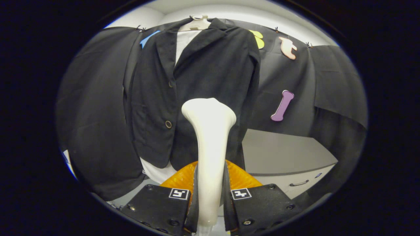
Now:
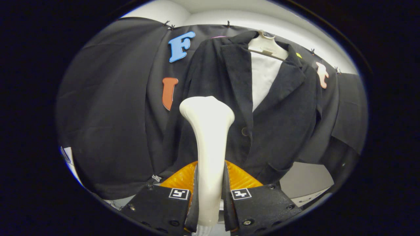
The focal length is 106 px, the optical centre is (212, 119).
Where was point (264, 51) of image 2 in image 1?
[191, 28]
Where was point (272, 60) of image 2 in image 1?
[194, 32]
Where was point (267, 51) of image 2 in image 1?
[193, 27]
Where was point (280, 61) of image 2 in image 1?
[201, 30]
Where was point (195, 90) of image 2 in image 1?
[140, 66]
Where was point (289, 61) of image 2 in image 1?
[210, 27]
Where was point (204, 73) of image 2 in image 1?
[145, 54]
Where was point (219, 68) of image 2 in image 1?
[154, 49]
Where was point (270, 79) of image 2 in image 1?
[188, 43]
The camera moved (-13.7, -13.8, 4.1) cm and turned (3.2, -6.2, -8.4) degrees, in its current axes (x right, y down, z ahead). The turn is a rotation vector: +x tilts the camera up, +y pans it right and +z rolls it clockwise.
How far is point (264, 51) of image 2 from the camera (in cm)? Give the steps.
In image 1: (191, 28)
Lens distortion: too large to triangulate
Depth by eye ≈ 19.7 cm
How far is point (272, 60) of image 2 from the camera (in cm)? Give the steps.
In image 1: (194, 32)
Lens distortion: too large to triangulate
Depth by eye ≈ 18.7 cm
